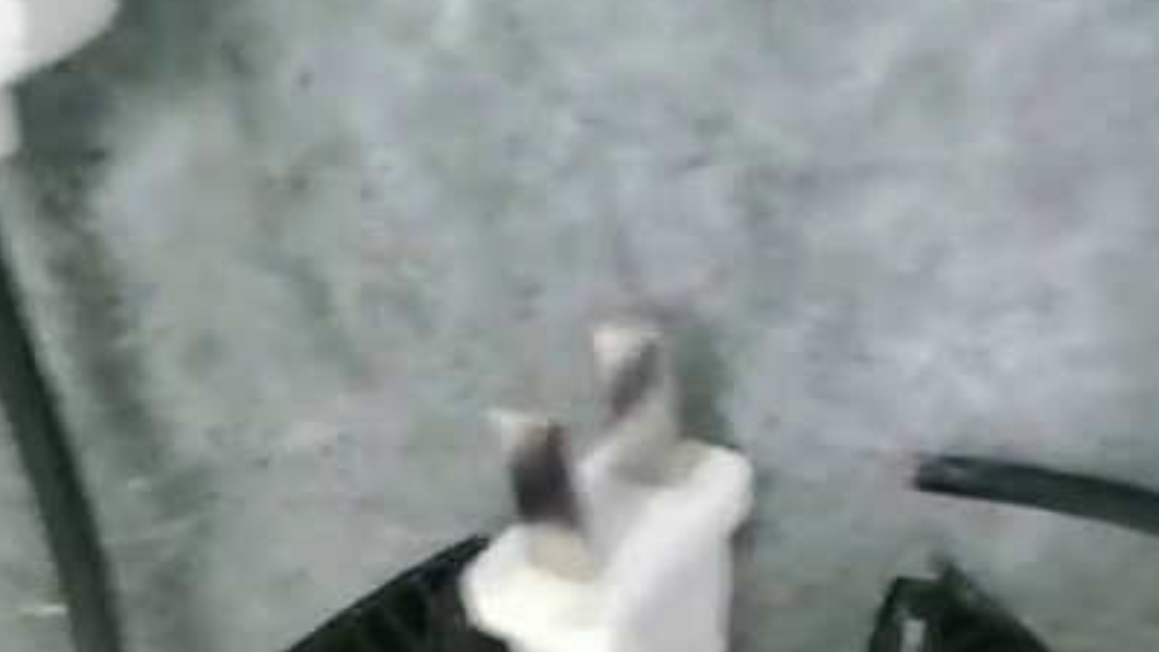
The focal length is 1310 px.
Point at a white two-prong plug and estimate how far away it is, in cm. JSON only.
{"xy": [604, 586], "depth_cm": 10.4}
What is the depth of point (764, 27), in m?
0.10
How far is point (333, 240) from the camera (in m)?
0.11
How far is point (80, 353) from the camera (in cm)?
11.4
